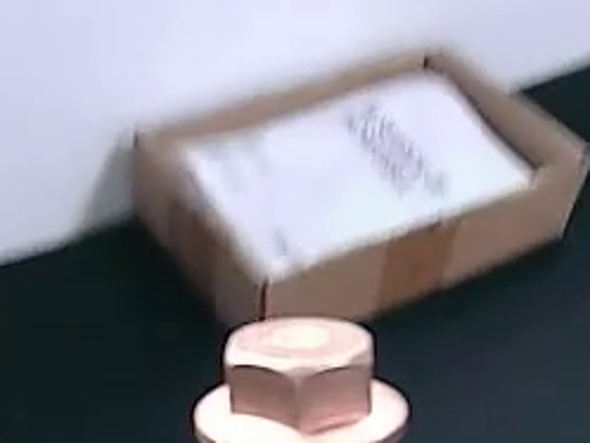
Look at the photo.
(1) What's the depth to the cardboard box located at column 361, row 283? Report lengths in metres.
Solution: 0.45 m
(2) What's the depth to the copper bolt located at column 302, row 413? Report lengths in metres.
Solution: 0.11 m
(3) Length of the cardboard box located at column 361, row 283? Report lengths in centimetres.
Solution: 18 cm
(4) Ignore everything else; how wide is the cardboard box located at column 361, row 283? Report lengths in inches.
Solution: 4 in
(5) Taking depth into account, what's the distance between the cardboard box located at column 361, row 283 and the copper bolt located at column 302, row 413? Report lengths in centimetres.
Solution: 34 cm
